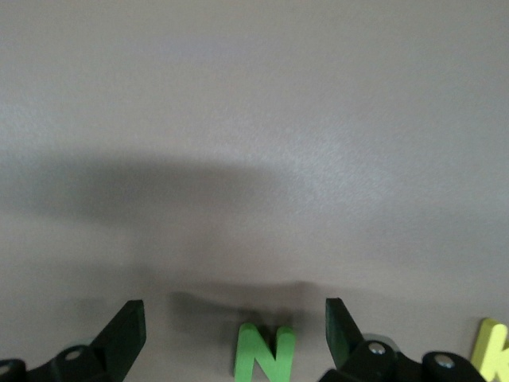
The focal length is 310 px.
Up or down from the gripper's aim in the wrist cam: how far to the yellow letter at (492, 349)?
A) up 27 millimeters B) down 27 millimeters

B

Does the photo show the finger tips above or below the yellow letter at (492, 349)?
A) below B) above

B

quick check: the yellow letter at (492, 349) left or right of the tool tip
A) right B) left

A

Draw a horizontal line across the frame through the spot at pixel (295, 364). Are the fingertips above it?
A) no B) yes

B

